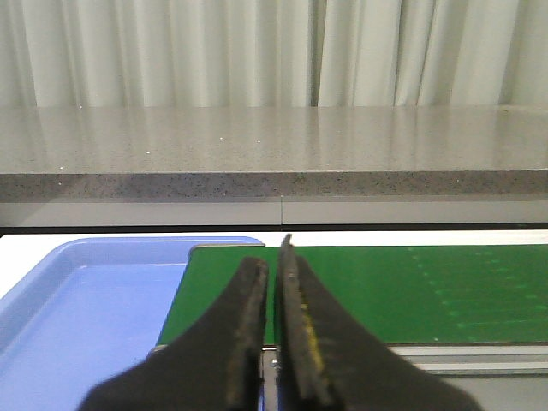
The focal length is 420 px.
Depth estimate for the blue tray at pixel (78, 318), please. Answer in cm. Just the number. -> 44.0
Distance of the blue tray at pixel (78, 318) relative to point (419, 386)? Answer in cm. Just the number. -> 45.3
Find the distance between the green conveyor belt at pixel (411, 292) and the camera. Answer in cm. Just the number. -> 36.1
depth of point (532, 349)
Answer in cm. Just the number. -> 29.9
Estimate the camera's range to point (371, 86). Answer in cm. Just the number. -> 113.3
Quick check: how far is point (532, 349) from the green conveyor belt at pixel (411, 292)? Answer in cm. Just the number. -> 9.3
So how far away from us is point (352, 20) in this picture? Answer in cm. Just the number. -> 107.5
